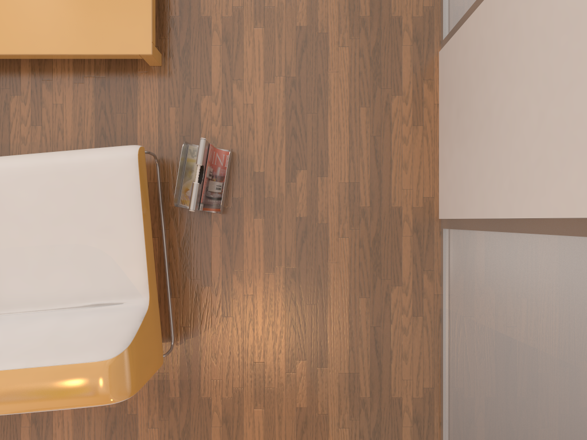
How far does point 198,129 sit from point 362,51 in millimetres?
759

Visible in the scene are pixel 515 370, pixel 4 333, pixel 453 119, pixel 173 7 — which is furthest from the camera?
pixel 173 7

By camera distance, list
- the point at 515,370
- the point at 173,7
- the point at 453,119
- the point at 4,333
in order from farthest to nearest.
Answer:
1. the point at 173,7
2. the point at 453,119
3. the point at 4,333
4. the point at 515,370

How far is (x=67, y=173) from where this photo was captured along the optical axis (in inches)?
70.0

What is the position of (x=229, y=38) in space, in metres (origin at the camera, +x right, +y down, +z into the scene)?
(-0.27, -0.76, 2.13)

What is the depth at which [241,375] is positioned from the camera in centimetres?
213

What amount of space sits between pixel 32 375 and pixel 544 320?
4.63 feet

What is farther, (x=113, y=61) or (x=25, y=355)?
(x=113, y=61)

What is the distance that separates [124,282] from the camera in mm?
1776

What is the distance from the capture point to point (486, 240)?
1654 millimetres

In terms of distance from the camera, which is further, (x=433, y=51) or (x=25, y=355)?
(x=433, y=51)

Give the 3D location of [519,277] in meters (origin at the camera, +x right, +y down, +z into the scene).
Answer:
(0.63, 0.16, 1.42)

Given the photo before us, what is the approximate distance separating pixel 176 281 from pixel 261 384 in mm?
560

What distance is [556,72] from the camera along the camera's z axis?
1.18 m

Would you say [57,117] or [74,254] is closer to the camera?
[74,254]

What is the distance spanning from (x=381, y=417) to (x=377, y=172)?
1.03 m

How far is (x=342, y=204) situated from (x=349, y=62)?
597 millimetres

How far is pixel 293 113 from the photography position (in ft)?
6.99

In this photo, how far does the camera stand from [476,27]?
5.57ft

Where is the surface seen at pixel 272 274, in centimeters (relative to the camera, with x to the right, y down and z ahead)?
(-9, 23, 213)

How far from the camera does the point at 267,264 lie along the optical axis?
2.13 m

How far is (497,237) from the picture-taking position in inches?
61.6

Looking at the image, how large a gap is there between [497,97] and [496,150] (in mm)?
160
